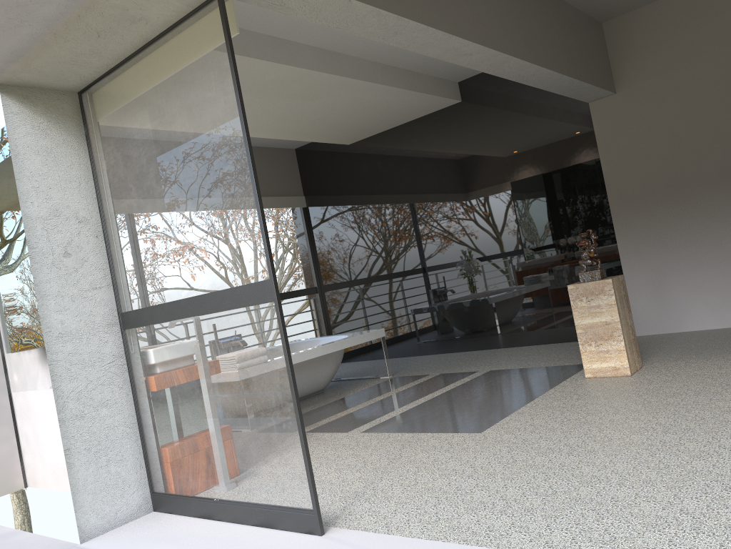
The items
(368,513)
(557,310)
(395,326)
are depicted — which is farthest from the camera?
(395,326)

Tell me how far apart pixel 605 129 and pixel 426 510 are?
15.3 feet

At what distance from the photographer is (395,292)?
7.89 meters

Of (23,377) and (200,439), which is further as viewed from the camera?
(23,377)

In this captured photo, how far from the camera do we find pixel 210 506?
10.1ft

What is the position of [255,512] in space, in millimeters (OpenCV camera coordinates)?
(-495, 1102, 2862)

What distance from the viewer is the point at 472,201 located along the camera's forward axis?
7091 millimetres

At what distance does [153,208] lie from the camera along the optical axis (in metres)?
4.22

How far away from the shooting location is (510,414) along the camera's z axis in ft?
13.2

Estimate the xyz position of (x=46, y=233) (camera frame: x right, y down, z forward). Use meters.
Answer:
(-1.62, -0.18, 3.21)

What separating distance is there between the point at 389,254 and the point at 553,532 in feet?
18.9

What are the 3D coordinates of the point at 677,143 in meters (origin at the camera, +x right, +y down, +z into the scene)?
(2.82, -1.13, 5.73)

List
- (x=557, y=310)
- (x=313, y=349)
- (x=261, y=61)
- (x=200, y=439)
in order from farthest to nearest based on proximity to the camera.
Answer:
(x=557, y=310), (x=313, y=349), (x=261, y=61), (x=200, y=439)

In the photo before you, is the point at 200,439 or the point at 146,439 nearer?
the point at 200,439

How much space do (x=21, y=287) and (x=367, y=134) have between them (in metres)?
4.80

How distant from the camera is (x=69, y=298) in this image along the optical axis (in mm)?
3253

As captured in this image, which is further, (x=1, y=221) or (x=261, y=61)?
(x=261, y=61)

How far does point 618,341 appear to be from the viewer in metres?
4.48

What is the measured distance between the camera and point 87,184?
3427 millimetres

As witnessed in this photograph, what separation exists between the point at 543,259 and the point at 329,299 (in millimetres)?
3111

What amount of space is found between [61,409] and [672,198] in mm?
5250

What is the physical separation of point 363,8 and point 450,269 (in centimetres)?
456

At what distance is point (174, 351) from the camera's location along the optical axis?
2.41 meters
